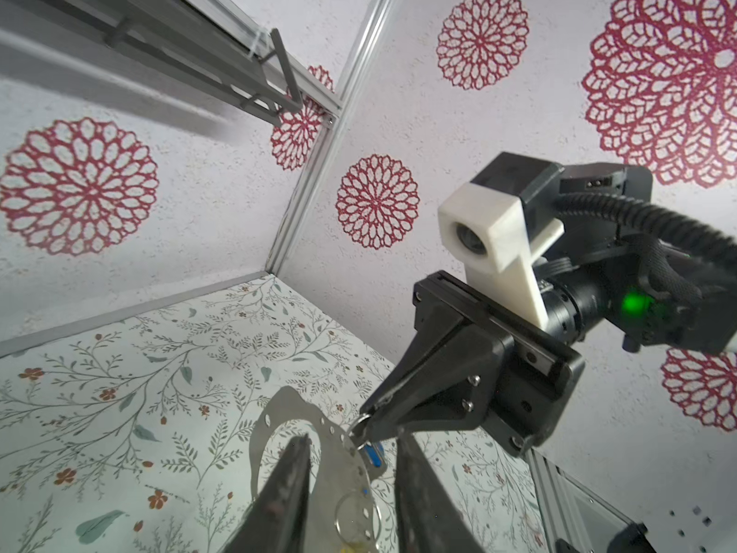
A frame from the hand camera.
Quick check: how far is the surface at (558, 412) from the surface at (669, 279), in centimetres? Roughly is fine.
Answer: 12 centimeters
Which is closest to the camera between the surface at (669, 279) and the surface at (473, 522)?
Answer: the surface at (669, 279)
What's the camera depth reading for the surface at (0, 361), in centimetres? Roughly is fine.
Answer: 31 centimeters
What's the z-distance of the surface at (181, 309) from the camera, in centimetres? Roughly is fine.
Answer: 52 centimeters
